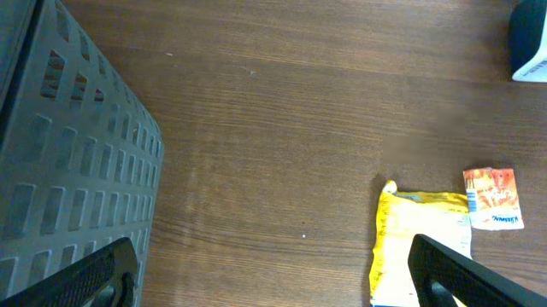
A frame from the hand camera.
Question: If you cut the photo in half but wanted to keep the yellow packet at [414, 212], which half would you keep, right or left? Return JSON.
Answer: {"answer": "right"}

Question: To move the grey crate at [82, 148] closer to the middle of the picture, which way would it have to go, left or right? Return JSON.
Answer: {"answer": "right"}

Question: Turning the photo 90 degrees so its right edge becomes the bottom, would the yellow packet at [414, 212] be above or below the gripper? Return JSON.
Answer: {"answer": "below"}

